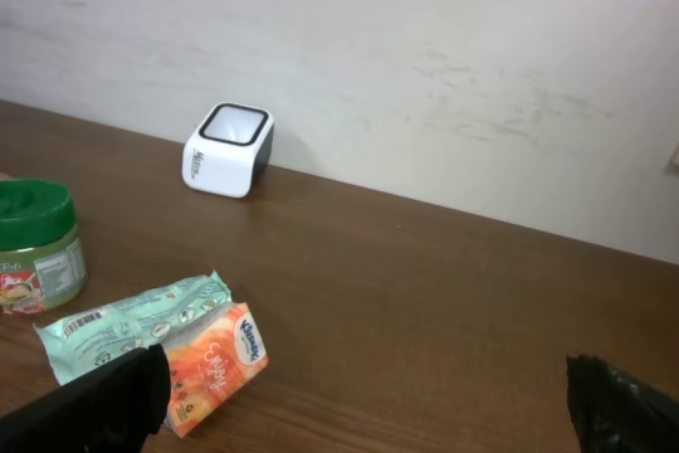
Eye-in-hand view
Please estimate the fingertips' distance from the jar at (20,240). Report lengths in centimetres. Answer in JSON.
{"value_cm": 29.5}
